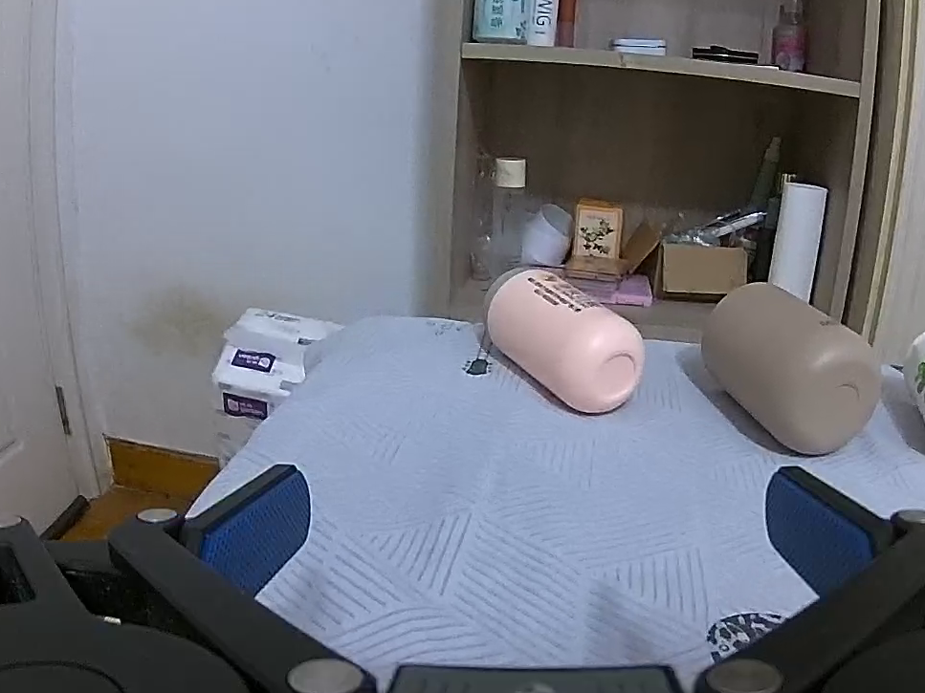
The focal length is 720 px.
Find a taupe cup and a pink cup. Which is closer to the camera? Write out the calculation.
Taupe cup: at (795, 368), depth: about 36.1 cm
Pink cup: at (565, 342), depth: about 40.3 cm
Comparison: 36.1 < 40.3
Closer to the camera: taupe cup
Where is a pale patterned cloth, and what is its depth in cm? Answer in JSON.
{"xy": [513, 538], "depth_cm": 29.2}
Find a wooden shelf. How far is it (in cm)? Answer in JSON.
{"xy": [666, 63], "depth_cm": 75.0}
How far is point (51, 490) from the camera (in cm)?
118.8
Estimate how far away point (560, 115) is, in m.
1.030
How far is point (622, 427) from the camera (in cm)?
40.1
